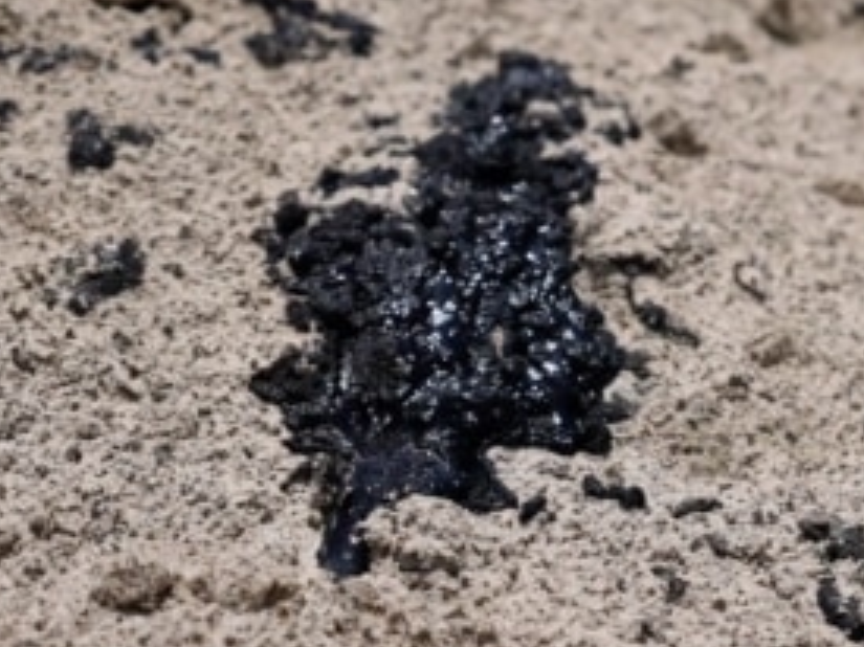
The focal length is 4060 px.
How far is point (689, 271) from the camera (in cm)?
83.0
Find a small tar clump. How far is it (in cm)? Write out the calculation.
Pixel: (447, 312)
Opposite edges: (334, 570), (548, 61)
Apparent size = √((548 − 334)² + (570 − 61)²) = 552 px
Real size ≈ 11.0 cm
Depth = focal length × real size ÷ apparent size = 4060 × 11.0 ÷ 552 = 80.9 cm
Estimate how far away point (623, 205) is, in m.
0.842
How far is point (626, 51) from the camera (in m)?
0.898
